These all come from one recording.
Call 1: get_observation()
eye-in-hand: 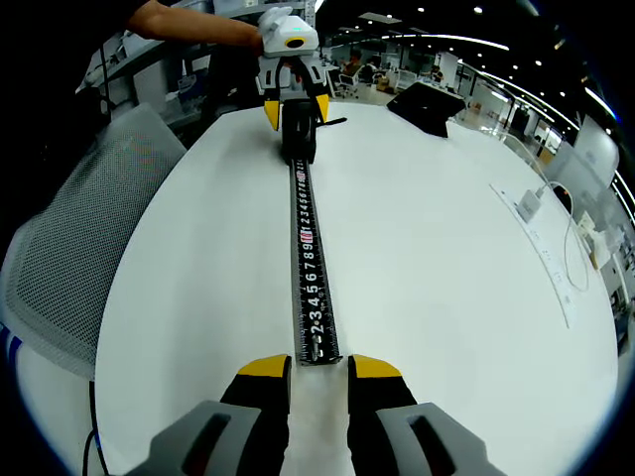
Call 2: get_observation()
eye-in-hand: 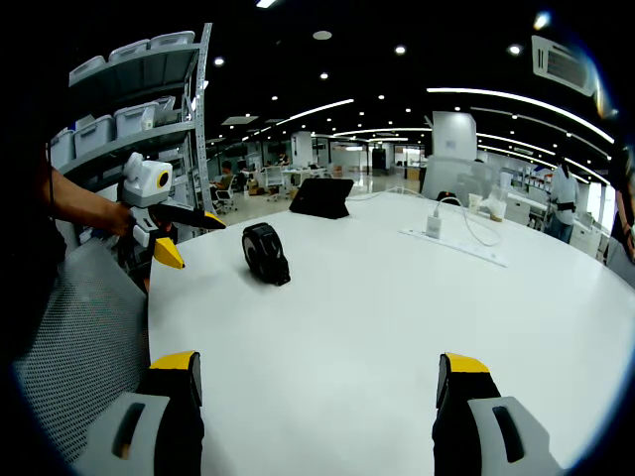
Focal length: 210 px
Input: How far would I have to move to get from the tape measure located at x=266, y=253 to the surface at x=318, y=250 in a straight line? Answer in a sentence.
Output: They're about 14 centimetres apart.
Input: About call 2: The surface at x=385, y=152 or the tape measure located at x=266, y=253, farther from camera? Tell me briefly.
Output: Looks like the surface at x=385, y=152.
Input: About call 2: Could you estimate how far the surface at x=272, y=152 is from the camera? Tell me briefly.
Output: About 544 centimetres from the camera.
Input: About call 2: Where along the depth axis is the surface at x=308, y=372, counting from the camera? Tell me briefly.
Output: Close to 18 centimetres.
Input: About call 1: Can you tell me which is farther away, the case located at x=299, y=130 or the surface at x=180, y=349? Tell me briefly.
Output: The case located at x=299, y=130, by depth.
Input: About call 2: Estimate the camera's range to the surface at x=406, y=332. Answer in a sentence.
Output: Its depth is about 22 centimetres.
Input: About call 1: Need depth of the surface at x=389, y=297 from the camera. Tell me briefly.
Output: Roughly 16 centimetres.
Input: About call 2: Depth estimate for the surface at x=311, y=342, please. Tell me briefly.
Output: Estimated at 22 centimetres.
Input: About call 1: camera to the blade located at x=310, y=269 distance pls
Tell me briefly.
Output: 16 centimetres.
